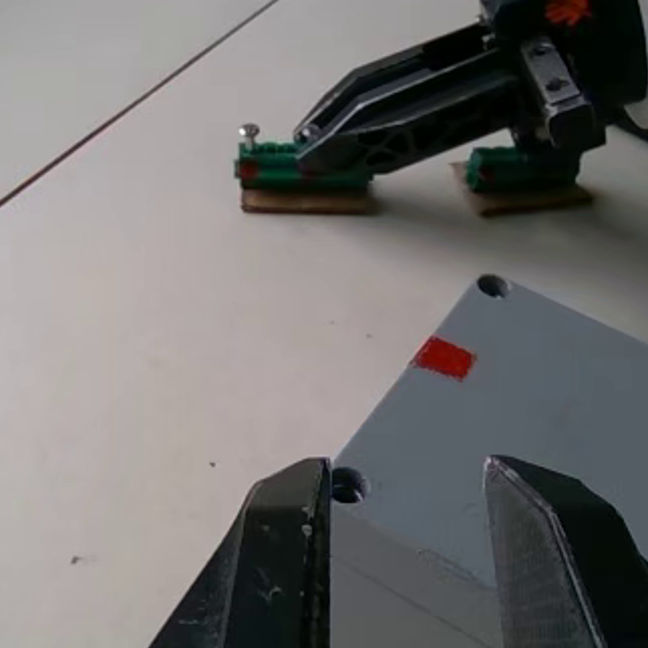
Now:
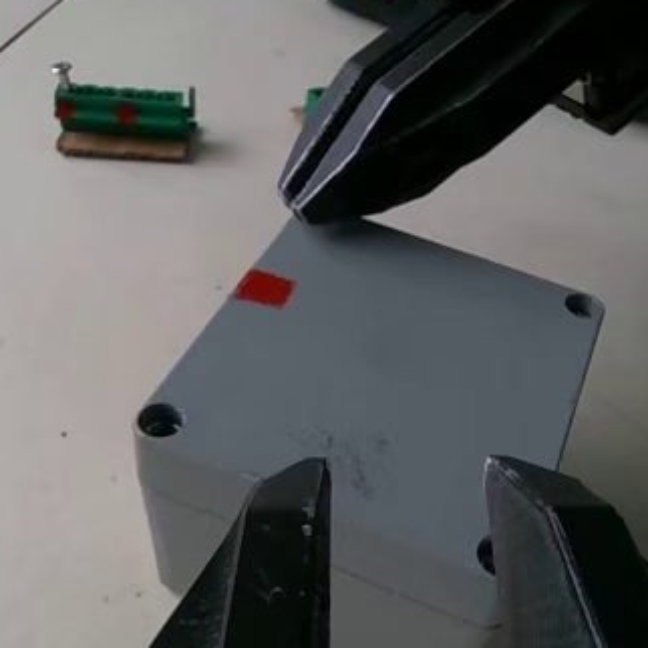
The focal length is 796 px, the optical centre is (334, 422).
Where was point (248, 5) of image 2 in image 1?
hidden
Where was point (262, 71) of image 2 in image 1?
hidden
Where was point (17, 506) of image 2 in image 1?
[160, 529]
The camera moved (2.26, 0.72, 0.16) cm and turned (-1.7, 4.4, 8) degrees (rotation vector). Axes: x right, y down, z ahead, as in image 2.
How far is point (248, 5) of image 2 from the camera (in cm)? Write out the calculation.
In image 1: hidden, so can't triangulate
Depth by eye ≈ 36.4 cm
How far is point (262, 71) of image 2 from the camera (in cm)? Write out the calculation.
In image 1: hidden, so can't triangulate
Depth by eye ≈ 32.8 cm
